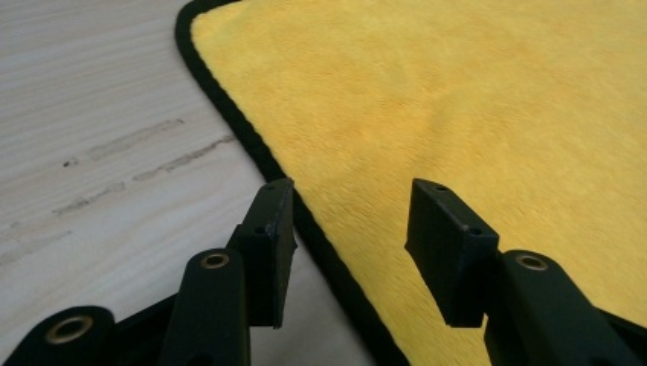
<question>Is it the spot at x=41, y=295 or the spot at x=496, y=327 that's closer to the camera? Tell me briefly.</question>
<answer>The spot at x=496, y=327, by the look of it.</answer>
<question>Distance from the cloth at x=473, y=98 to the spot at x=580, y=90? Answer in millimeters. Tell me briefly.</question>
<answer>roughly 73mm</answer>
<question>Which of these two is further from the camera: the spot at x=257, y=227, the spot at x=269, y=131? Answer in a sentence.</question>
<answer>My answer is the spot at x=269, y=131.</answer>
